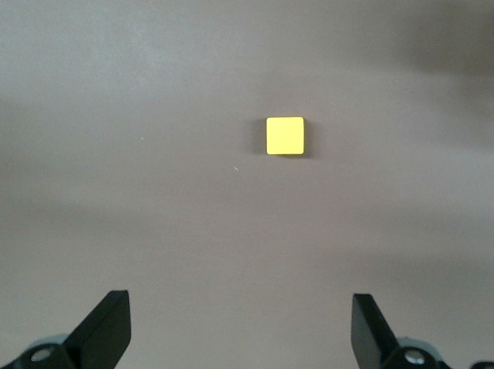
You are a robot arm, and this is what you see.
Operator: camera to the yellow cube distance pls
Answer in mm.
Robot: 513 mm
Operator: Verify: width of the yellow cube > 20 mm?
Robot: Yes
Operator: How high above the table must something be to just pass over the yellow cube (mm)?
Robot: 43 mm
